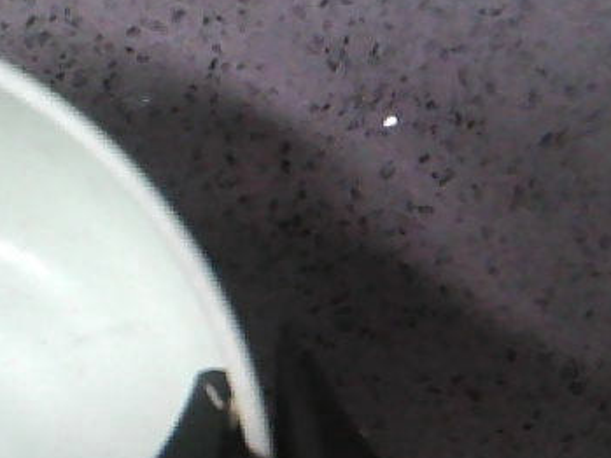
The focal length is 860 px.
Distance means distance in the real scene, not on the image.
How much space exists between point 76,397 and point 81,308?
0.016 meters

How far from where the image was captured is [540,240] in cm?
17.2

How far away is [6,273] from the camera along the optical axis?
5.80 inches

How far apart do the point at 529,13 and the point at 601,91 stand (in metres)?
0.021

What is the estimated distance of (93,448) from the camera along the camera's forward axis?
0.149 m

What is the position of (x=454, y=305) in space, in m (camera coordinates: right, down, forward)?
(0.029, 0.015, 0.172)

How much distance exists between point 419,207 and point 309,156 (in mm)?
24

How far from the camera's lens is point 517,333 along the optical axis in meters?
0.171

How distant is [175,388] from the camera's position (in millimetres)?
138

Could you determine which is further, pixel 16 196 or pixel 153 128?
pixel 153 128

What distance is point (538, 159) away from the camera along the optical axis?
0.567 feet

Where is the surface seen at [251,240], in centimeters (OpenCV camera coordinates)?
(-1.1, 0.2, 17.4)

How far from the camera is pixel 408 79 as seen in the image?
175mm

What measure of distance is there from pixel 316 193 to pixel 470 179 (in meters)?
0.030

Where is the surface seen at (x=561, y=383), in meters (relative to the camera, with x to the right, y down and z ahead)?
(0.048, 0.029, 0.170)

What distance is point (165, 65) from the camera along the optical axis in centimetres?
17.8

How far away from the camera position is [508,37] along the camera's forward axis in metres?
0.175

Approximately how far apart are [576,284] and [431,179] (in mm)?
34

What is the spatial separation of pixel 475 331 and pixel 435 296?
0.033 ft

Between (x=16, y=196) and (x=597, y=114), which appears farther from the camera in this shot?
(x=597, y=114)
